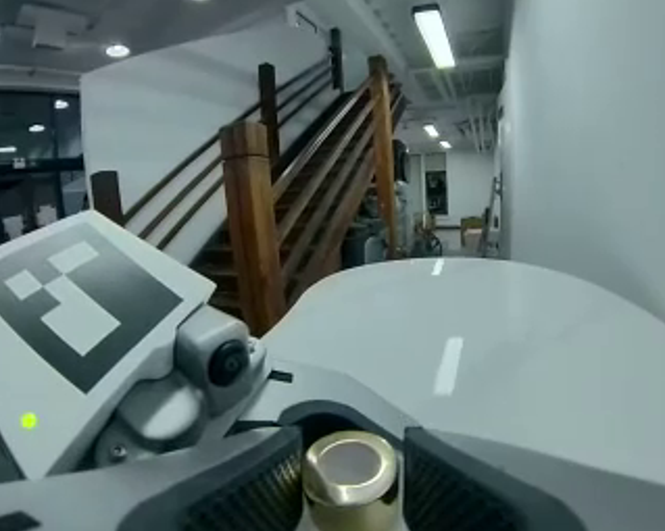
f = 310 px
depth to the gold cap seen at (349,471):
0.10 metres
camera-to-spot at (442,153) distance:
3.81 metres
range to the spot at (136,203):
2.31 metres
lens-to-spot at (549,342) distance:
0.35 metres
